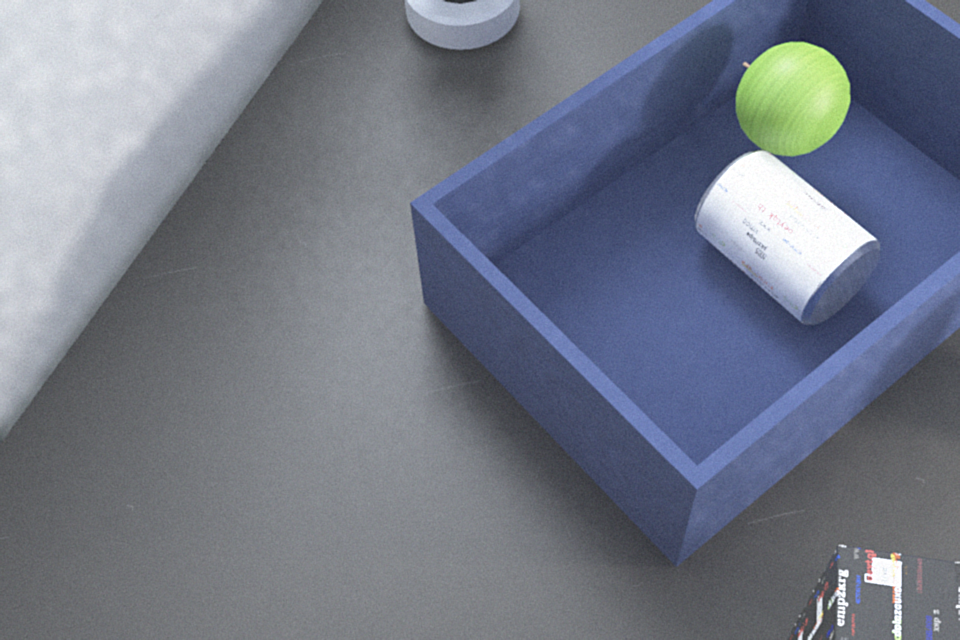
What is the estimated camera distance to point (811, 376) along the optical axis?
2.428 feet

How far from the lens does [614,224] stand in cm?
94.5

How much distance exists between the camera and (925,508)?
823 millimetres

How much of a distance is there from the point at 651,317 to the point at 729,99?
0.212 m

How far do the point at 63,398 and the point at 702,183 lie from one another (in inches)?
19.23

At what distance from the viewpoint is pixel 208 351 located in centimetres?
90.4

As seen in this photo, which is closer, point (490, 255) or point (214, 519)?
point (214, 519)

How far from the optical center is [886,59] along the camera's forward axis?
0.942m

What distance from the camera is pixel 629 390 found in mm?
872

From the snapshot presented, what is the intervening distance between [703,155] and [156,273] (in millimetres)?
420

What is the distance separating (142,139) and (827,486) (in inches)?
20.94

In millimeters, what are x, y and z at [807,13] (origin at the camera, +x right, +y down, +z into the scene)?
(252, -236, 983)

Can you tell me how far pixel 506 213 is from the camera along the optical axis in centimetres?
88.8

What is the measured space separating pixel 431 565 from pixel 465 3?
46.1 centimetres

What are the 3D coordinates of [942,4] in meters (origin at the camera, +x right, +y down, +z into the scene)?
(0.381, -0.260, 1.052)

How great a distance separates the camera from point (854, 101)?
3.273 ft

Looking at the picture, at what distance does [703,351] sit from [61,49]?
466 millimetres

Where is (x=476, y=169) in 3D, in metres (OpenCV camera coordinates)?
(-0.002, -0.097, 0.828)

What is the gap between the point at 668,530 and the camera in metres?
0.781
